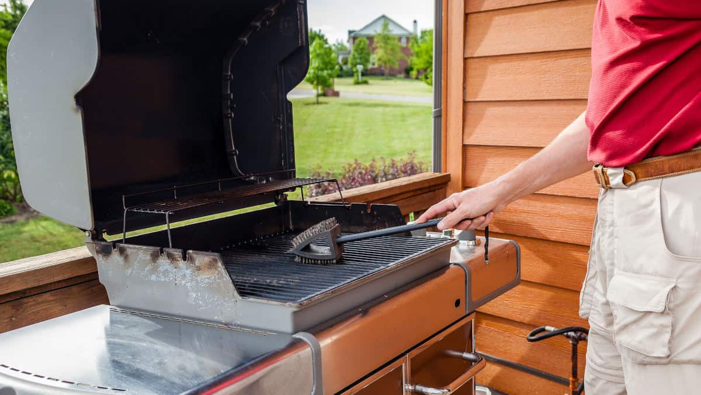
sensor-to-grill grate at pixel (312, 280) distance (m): 1.67
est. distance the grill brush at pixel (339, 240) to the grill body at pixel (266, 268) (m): 0.16
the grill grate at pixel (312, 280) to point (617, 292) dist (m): 0.62
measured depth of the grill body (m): 1.78
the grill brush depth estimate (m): 1.79
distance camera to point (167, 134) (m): 1.97
